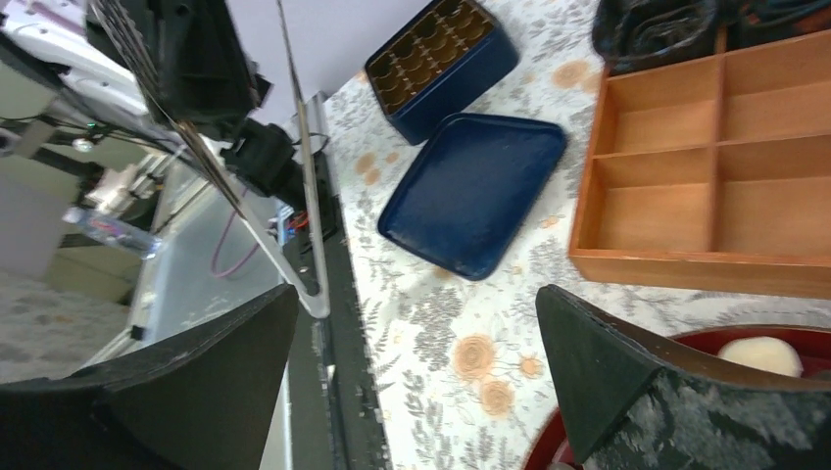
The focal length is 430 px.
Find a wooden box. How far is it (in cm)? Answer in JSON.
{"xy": [719, 178], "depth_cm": 30.7}
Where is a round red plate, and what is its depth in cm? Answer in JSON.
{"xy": [808, 340], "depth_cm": 23.5}
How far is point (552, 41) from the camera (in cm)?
51.2
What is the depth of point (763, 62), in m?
0.309
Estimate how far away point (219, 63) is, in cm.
26.5
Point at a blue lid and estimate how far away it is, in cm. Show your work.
Position in the image: (480, 170)
Edges: (427, 260), (510, 118)
Size in pixels = sqrt((510 - 427)**2 + (260 - 118)**2) = 164 px
Real size ~ 19.0 cm
Depth = focal length * real size / size in pixels = 430 * 19.0 / 164 = 49.8 cm
